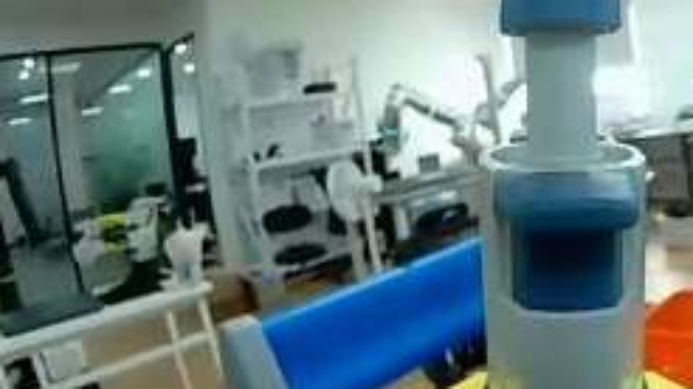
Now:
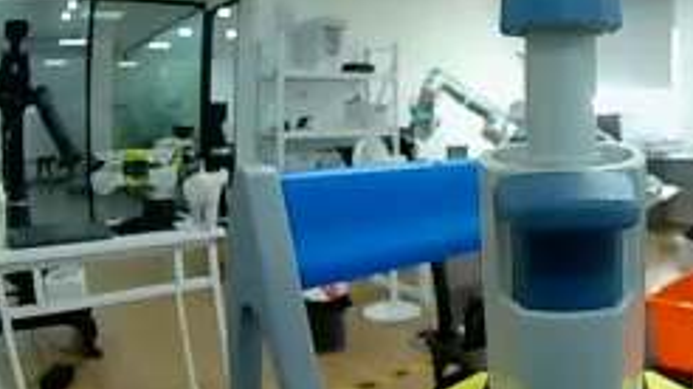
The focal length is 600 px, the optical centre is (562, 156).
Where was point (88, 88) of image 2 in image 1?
[56, 146]
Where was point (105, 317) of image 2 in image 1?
[109, 385]
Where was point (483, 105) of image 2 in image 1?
[448, 114]
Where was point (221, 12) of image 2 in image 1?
[177, 49]
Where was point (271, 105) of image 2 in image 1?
[239, 138]
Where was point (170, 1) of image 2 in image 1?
[125, 46]
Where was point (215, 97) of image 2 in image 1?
[182, 133]
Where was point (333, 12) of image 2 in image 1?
[288, 36]
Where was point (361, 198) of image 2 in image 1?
[345, 323]
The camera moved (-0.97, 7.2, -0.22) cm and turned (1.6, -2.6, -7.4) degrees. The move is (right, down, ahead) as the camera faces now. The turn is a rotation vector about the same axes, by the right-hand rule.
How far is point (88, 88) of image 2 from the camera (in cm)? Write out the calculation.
Match in image 1: (56, 146)
Lens distortion: too large to triangulate
Depth by eye ≈ 419.0 cm
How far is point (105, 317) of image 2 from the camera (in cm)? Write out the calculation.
Match in image 1: (109, 385)
Lens distortion: too large to triangulate
Depth by eye ≈ 254.4 cm
